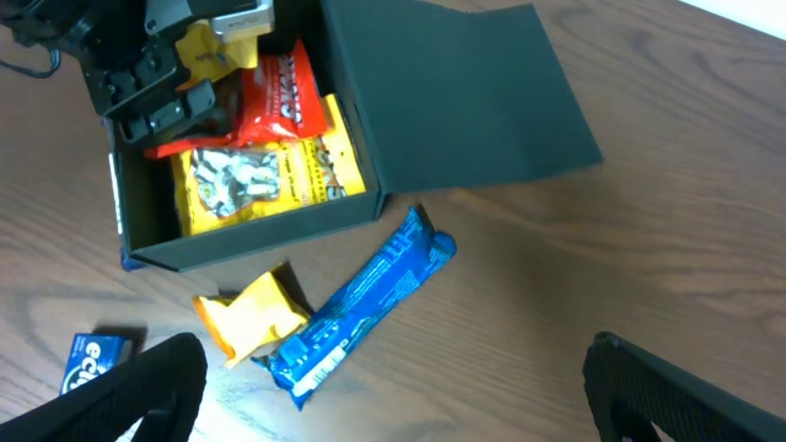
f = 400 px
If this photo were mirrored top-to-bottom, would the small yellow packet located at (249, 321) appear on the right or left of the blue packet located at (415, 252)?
left
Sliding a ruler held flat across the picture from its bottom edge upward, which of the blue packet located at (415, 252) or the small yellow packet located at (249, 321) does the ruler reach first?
the small yellow packet
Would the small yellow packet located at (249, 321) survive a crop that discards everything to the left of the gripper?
no
